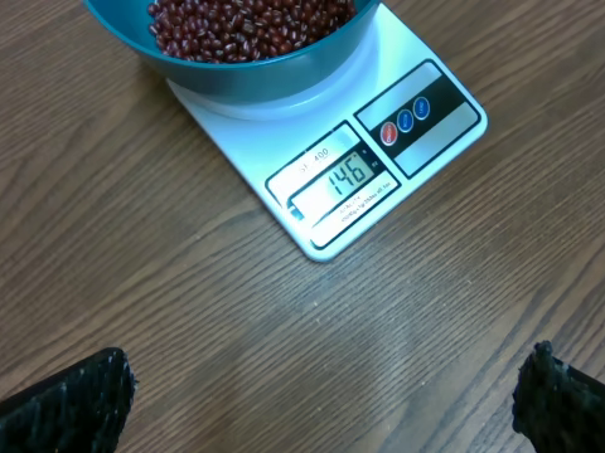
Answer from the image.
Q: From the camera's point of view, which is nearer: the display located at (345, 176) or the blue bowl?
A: blue bowl
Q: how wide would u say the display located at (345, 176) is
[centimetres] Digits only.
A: 2.1
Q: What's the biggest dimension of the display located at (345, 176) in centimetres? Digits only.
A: 5.1
